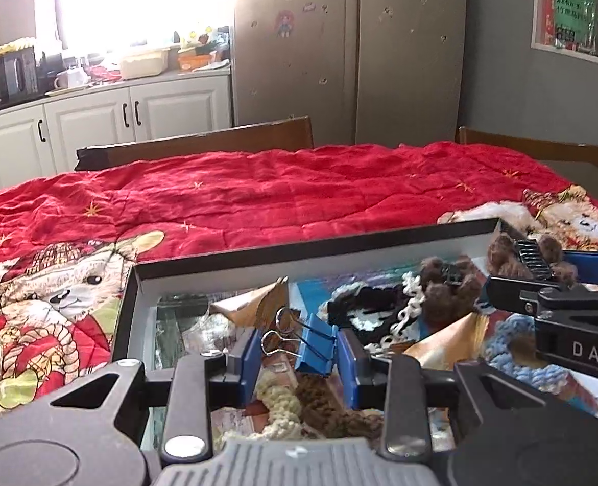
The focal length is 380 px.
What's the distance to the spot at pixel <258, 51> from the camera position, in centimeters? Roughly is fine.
121 cm or so.
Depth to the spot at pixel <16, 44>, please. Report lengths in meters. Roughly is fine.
Roughly 1.29 m from the viewpoint.
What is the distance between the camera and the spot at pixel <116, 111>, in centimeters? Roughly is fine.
Roughly 153 cm.
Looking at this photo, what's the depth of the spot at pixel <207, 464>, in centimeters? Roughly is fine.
Roughly 5 cm from the viewpoint.
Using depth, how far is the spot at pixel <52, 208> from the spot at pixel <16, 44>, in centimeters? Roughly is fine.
Around 167 cm, point to point.
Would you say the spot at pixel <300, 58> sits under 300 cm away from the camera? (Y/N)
Y
